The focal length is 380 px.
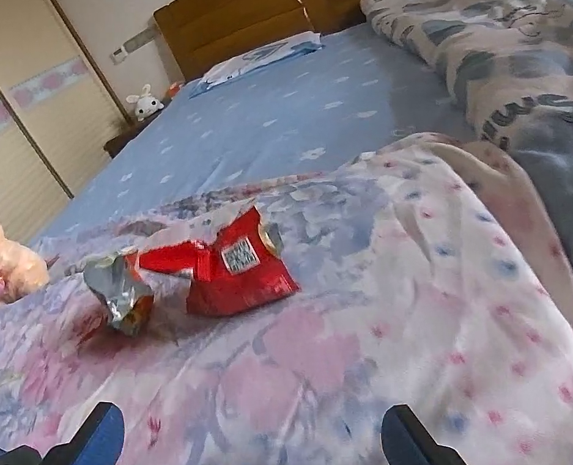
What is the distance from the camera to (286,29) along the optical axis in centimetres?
189.9

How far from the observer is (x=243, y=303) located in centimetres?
20.8

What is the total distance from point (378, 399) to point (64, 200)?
82.15 inches

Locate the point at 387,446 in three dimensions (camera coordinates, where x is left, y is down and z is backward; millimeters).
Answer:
(-32, 63, -97)

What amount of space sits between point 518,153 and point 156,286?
0.981ft

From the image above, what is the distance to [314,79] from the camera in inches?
41.58

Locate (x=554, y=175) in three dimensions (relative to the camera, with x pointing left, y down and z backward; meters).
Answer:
(-0.178, -0.047, -0.202)

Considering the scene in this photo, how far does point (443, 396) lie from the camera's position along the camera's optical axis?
0.130 meters

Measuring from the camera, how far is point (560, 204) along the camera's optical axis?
193mm

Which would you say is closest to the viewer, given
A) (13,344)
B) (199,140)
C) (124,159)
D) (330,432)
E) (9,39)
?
(330,432)

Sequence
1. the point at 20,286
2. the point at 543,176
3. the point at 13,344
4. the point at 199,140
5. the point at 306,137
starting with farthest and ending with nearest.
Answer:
the point at 199,140
the point at 306,137
the point at 20,286
the point at 13,344
the point at 543,176

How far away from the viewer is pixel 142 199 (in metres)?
0.768

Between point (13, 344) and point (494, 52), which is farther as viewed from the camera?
point (494, 52)

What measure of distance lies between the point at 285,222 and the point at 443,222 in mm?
118

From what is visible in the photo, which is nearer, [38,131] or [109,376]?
[109,376]

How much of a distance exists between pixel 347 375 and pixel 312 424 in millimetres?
27

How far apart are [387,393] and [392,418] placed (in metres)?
0.046

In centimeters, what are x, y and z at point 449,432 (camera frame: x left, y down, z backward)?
(-6.3, 7.1, -11.6)

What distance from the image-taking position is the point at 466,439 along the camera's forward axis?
0.111 metres

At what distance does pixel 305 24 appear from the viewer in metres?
1.866

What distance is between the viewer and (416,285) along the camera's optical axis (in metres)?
0.186

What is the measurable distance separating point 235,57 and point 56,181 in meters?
1.186

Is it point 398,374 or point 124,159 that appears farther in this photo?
point 124,159
